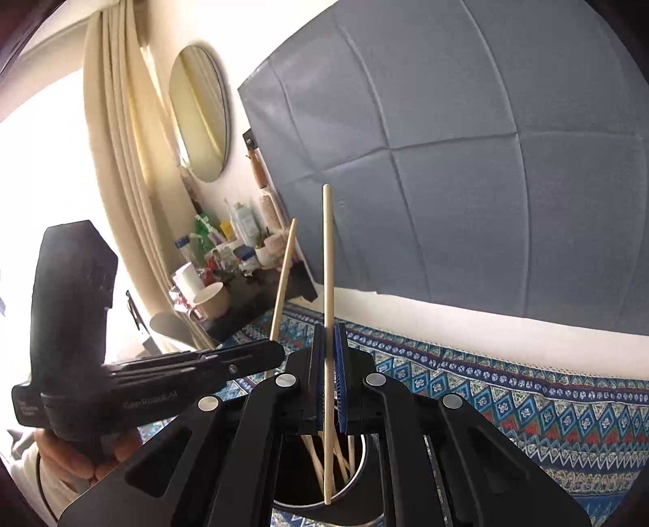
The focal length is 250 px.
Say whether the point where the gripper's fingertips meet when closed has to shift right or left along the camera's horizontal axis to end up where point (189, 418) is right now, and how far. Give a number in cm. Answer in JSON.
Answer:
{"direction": "left", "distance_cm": 4.1}

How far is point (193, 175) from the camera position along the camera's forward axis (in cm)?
104.7

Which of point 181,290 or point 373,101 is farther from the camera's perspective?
point 181,290

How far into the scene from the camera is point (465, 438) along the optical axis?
0.05 meters

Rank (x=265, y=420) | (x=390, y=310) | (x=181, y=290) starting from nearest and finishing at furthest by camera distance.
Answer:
(x=265, y=420), (x=390, y=310), (x=181, y=290)

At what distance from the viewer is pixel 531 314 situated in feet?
1.04

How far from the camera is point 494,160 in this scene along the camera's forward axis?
255 mm

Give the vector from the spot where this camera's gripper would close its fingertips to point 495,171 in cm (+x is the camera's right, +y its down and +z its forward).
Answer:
(23.4, -17.2, 13.4)

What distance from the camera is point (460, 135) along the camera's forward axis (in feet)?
0.89

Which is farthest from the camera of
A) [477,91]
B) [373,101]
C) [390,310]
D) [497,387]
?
[390,310]

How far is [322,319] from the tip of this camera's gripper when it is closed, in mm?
437

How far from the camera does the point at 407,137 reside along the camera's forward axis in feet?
1.09

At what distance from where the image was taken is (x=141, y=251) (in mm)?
887

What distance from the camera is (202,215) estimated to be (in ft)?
3.39

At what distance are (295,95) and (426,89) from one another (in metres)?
0.28

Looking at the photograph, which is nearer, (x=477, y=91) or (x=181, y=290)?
(x=477, y=91)

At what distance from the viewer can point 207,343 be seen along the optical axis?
107.2cm

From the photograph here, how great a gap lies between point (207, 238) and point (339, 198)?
795 mm

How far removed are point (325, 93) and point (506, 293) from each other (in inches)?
18.94

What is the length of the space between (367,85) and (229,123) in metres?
0.51

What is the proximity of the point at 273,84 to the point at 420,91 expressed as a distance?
0.35 meters

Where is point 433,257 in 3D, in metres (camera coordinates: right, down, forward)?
(0.200, -0.022, 0.423)

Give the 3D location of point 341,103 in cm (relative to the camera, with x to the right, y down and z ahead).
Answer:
(3.2, -29.7, 37.5)

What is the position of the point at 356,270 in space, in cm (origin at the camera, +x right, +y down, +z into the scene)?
(8.1, 0.2, 60.2)

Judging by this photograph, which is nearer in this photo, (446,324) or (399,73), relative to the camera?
(399,73)

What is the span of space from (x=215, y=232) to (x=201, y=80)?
647 mm

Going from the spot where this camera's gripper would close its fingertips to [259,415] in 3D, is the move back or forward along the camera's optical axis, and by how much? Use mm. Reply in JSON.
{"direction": "back", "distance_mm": 67}
